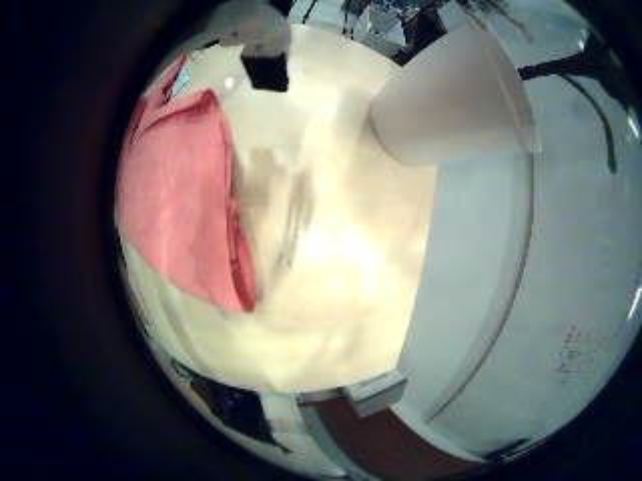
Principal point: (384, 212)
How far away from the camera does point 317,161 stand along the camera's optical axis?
0.190m

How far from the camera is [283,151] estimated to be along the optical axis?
16.3cm

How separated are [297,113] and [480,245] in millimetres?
740

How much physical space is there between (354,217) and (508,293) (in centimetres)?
67.6

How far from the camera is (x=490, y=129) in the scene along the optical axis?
0.374 feet

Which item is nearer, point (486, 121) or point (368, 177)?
point (486, 121)

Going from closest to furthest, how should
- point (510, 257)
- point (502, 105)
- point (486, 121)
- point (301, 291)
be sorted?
point (502, 105), point (486, 121), point (301, 291), point (510, 257)

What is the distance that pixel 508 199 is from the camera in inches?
20.02

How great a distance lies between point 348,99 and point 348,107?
0.016 metres

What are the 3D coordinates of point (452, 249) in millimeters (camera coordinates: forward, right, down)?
(689, 329, 185)

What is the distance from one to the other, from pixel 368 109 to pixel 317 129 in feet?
0.314

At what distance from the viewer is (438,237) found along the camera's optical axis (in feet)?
2.495

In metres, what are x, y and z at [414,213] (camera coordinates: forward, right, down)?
(0.292, 0.057, 0.003)

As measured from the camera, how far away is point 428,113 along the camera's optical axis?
0.140m

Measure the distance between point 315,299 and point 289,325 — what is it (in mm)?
66

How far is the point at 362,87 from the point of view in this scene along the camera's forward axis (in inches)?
8.37

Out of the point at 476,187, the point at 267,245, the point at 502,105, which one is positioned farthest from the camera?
the point at 476,187

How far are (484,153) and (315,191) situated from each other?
0.229m

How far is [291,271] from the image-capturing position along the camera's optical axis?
0.584ft

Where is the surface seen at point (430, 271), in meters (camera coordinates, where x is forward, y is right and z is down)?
(0.773, 0.247, 0.328)

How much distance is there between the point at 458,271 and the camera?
0.648 meters

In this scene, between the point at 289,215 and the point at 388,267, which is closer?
the point at 289,215

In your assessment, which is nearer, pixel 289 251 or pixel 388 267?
pixel 289 251
